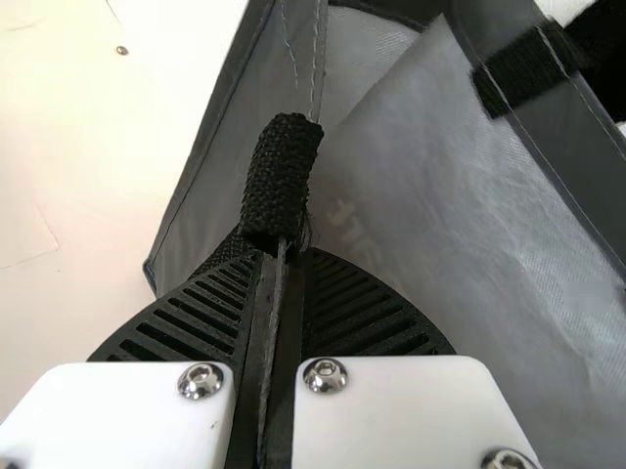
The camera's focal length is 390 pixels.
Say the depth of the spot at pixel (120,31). Close to 55.1 cm.
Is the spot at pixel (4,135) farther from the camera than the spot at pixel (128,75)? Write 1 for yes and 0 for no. 0
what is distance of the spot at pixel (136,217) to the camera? It's 45.8 cm away.
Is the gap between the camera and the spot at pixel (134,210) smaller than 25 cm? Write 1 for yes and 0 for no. 0
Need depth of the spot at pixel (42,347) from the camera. It's roughly 36.9 cm from the lens.
